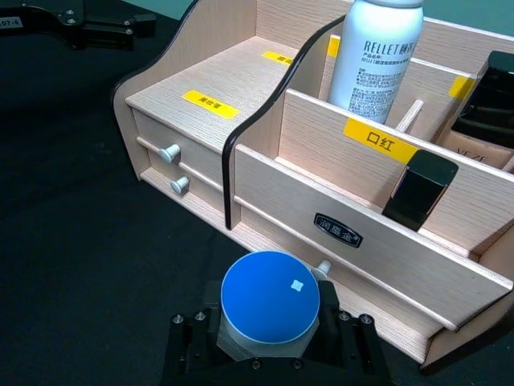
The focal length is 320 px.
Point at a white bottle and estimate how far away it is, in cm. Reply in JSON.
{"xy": [382, 28], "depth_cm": 16.9}
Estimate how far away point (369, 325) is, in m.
0.133
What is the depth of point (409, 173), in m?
0.144
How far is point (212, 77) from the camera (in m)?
0.274
